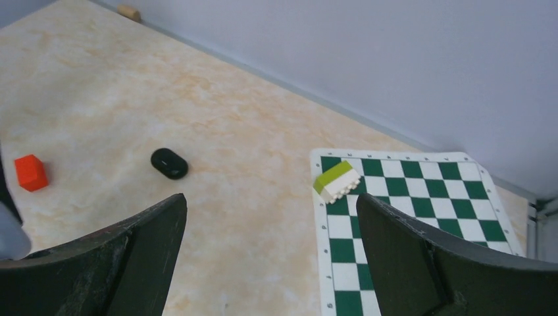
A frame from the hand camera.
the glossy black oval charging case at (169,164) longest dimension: 6.7 cm
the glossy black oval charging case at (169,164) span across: 3.7 cm
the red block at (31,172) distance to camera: 42.0 cm
